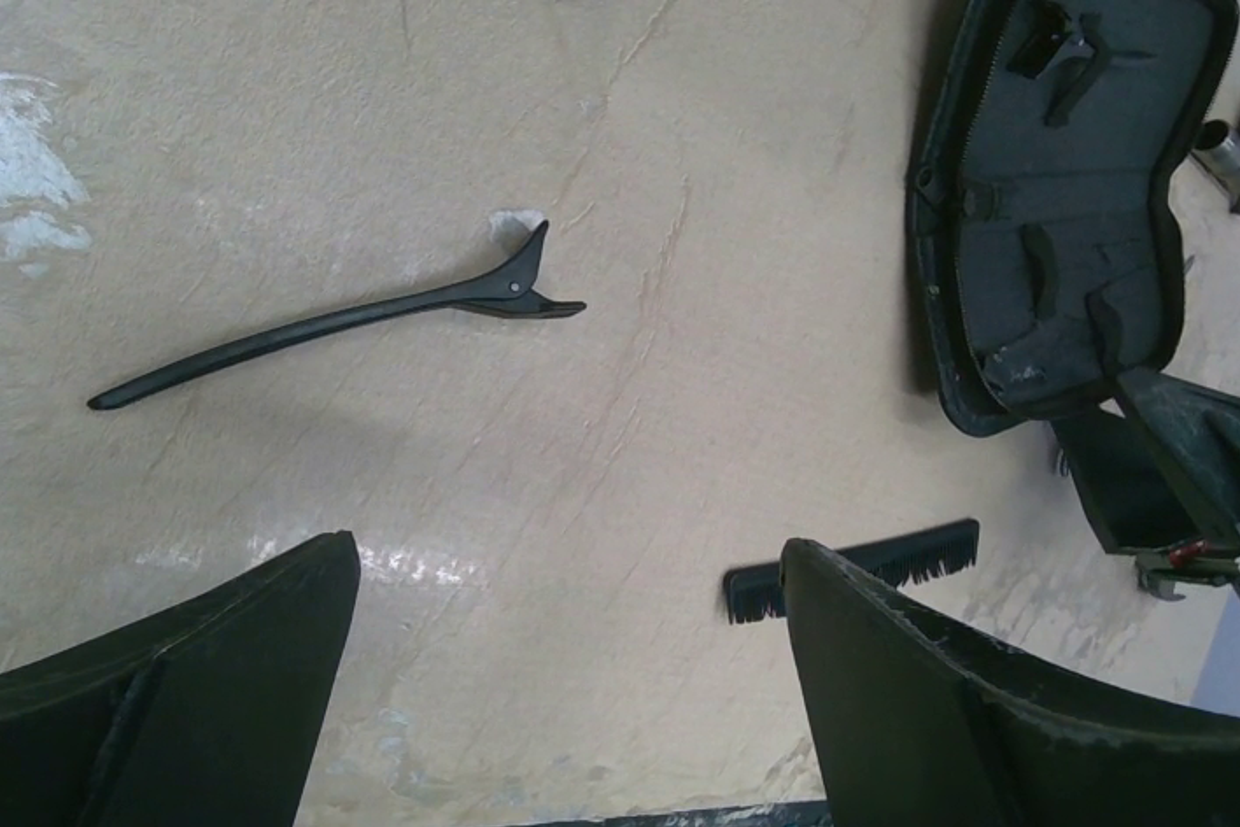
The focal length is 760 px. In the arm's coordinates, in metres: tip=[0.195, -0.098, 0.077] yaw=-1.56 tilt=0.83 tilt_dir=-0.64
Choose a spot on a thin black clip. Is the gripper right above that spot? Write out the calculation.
Thin black clip: pixel (500, 296)
Spot straight below the gripper: (429, 467)
Error right in the image ≈ 0.015 m
Error up in the image ≈ 0.047 m
Image right, in the arm's axes = (cos(yaw), sin(yaw)) = (cos(-1.56), sin(-1.56)) = (0.011, -1.000)
Image up, in the arm's axes = (-sin(yaw), cos(yaw)) = (1.000, 0.011)
Move = error right × image right + error up × image up = 0.015 × (0.011, -1.000) + 0.047 × (1.000, 0.011) = (0.047, -0.014) m
New position = tip + move = (0.195, -0.098) + (0.047, -0.014) = (0.242, -0.112) m
Length of the move = √(0.047² + (-0.014)²) = 0.049 m
Lined up (within 0.02 m)? 0.049 ≥ 0.02, so no
